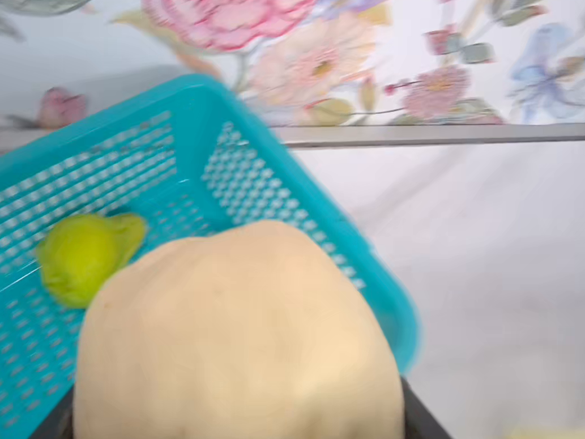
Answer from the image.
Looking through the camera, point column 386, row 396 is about 7 centimeters away.
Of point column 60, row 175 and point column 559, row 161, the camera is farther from point column 559, row 161.
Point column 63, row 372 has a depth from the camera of 29 centimeters.
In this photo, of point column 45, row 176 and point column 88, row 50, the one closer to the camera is point column 45, row 176.
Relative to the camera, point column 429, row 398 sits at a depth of 37 centimeters.
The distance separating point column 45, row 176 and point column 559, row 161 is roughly 62 centimeters.
